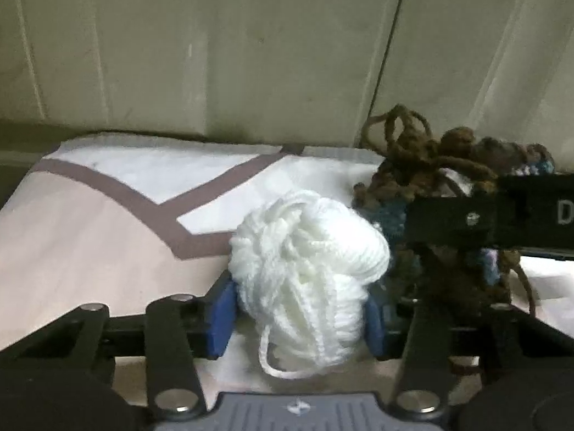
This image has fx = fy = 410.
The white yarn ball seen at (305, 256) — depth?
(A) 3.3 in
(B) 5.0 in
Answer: (B) 5.0 in
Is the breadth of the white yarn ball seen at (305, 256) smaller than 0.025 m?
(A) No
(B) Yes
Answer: (A) No
